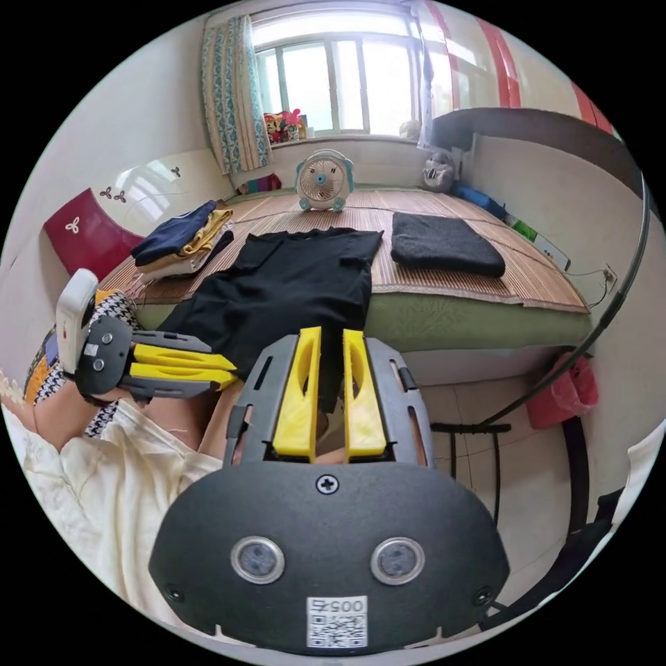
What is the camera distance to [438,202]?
1.06 meters

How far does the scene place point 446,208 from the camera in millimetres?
951

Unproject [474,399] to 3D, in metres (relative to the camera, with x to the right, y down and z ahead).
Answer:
(0.668, 0.299, 0.764)

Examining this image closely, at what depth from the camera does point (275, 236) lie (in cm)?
68.6

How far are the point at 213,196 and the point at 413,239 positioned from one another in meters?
1.89

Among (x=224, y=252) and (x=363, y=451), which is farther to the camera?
(x=224, y=252)

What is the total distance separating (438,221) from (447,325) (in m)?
0.47

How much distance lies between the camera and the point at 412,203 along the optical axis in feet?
3.28

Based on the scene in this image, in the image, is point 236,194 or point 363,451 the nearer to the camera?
point 363,451

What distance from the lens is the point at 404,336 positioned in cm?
45.9

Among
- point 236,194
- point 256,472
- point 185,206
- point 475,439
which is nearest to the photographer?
point 256,472

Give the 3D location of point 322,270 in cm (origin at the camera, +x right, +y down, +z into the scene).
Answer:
(-3.4, -18.4, 51.9)

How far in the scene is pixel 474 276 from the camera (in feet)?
1.53

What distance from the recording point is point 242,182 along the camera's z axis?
1.57 meters

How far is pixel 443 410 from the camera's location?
0.76 meters

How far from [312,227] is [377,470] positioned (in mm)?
861

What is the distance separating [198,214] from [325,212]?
62.1 cm

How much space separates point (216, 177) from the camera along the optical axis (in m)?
1.30

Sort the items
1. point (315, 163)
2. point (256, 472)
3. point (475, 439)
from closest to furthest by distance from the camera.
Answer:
point (256, 472)
point (475, 439)
point (315, 163)

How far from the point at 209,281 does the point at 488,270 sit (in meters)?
0.82

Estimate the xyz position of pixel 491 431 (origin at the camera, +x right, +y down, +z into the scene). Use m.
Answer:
(0.702, 0.426, 0.639)

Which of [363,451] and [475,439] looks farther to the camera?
[475,439]

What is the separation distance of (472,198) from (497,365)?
134.5cm
